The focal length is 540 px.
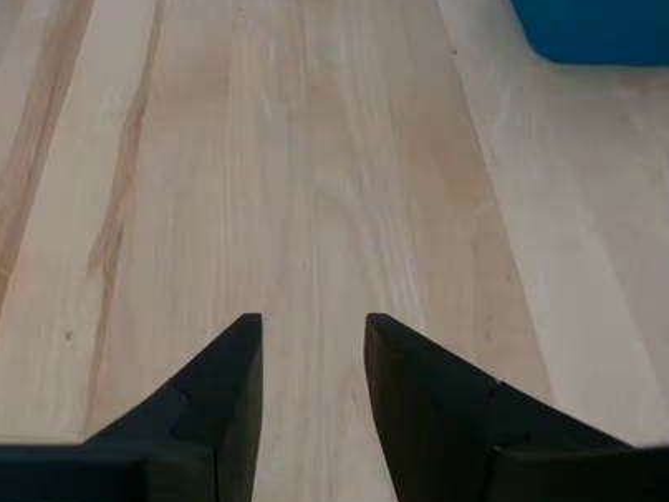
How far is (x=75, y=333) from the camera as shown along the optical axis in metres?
0.215

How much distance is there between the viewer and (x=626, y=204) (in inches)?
11.63

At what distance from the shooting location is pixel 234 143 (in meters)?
0.284

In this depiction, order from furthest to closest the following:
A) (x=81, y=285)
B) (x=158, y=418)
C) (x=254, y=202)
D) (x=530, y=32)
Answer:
(x=530, y=32)
(x=254, y=202)
(x=81, y=285)
(x=158, y=418)

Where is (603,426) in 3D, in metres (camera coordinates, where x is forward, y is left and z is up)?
(0.228, -0.105, -0.069)

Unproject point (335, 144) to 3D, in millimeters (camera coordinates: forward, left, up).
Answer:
(293, 1, 58)

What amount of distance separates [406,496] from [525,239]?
209 mm

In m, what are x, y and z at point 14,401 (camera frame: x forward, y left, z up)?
(0.197, 0.126, -0.060)

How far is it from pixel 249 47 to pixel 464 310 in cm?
20.5

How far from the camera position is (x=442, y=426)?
2.86 inches

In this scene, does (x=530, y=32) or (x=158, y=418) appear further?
(x=530, y=32)

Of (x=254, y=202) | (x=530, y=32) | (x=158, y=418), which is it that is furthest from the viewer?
(x=530, y=32)

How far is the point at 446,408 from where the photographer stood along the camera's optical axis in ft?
0.233

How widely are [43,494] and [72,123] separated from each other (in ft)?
0.942

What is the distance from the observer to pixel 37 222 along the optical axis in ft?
0.790

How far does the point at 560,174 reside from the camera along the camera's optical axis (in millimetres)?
301

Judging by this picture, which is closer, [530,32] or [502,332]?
[502,332]

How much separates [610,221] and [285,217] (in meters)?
0.163

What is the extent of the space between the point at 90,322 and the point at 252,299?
0.071m

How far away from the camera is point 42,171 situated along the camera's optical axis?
25.7 centimetres

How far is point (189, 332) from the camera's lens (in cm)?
22.3

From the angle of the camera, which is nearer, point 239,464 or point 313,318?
point 239,464

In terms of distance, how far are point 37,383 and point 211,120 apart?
6.41 inches
